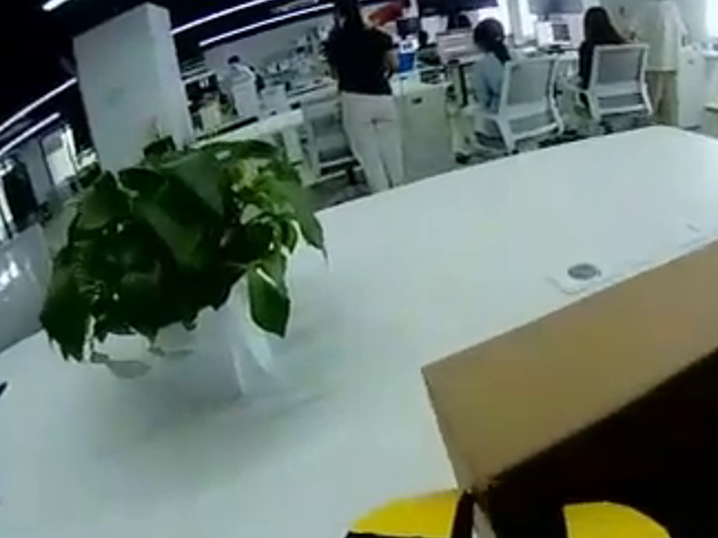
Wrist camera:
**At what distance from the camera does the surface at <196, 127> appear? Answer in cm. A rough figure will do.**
I'd say 540 centimeters.

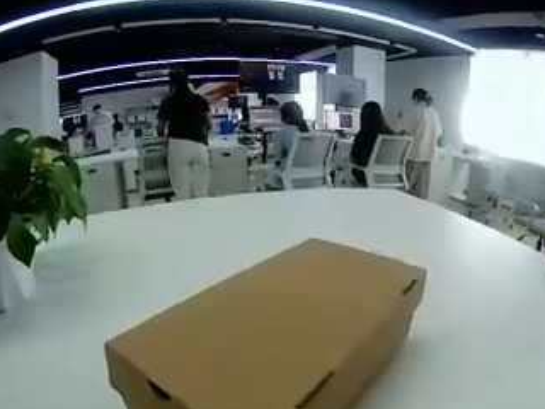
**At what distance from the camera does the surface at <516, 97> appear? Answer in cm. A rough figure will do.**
I'd say 390 centimeters.

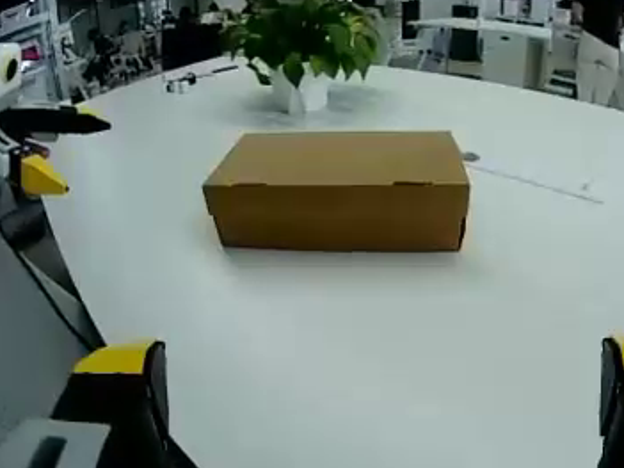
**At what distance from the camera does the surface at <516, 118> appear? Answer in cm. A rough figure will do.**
I'd say 74 centimeters.

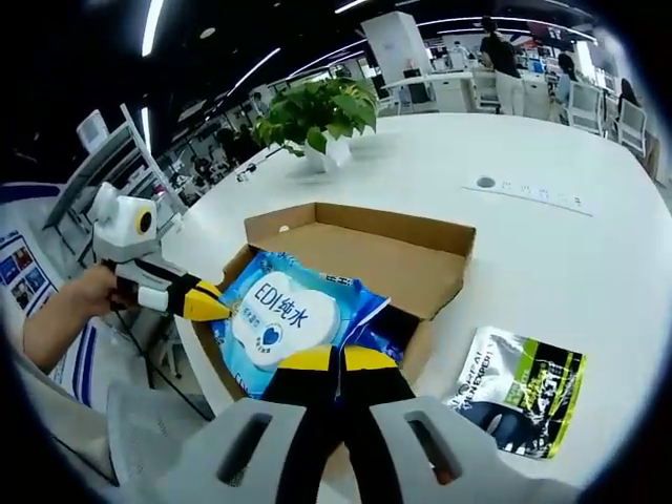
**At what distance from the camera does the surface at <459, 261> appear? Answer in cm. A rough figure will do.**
I'd say 24 centimeters.

